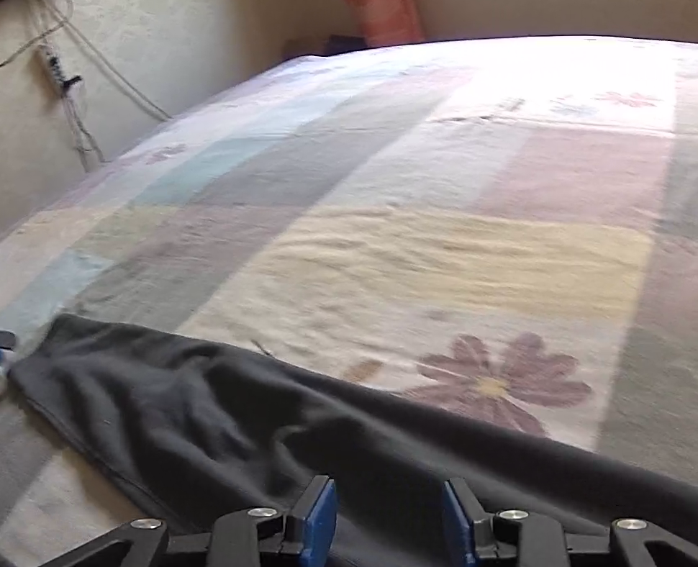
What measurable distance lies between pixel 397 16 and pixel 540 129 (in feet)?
6.327

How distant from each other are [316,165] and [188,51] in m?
1.742

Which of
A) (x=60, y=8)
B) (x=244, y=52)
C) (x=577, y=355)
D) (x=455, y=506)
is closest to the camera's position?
(x=455, y=506)

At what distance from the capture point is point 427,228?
0.473m

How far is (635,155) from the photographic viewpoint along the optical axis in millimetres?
506

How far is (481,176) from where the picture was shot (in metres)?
0.536

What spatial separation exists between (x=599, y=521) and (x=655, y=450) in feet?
0.182

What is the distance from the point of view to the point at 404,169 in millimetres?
598

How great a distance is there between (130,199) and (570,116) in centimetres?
68.4

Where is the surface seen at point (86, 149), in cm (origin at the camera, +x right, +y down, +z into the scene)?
(-95.5, -51.8, 176.2)

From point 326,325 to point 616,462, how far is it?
234 mm

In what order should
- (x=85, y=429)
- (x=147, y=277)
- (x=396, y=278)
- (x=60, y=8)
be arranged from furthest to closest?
(x=60, y=8)
(x=147, y=277)
(x=396, y=278)
(x=85, y=429)

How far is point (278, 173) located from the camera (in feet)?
2.333

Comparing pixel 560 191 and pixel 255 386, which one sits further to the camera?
pixel 560 191

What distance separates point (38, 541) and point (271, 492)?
185mm

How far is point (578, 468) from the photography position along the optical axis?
22.8 centimetres

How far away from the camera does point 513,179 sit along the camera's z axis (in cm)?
51.5

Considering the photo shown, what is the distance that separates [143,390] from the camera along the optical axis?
0.364 m

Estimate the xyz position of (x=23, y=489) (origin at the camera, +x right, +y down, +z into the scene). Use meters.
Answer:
(-0.256, 0.146, 0.336)

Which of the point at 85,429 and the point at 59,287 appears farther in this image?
the point at 59,287

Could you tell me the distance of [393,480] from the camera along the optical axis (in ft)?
0.813

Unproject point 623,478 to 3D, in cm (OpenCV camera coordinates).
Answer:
(12.7, 8.7, 21.4)
